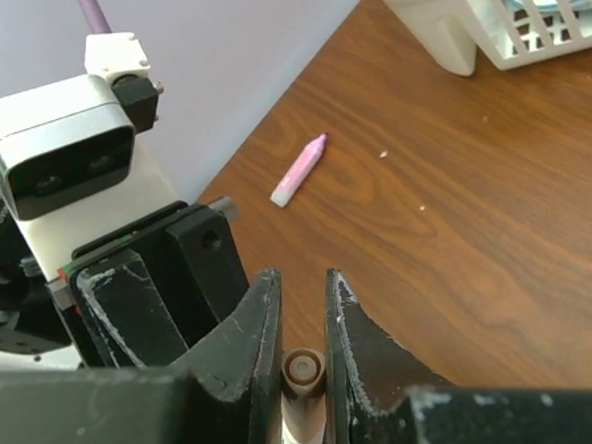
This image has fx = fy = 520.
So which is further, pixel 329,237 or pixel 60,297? pixel 329,237
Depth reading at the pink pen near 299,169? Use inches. 23.6
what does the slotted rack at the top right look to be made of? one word Plastic
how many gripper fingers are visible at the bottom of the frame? Two fingers
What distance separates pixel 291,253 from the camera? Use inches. 22.4
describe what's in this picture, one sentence A dark two-fingered gripper holds a slim pen-like object over a brown wood-grain table, with a pink marker lying on it, a white slotted rack at top right and camera-like hardware on the left.
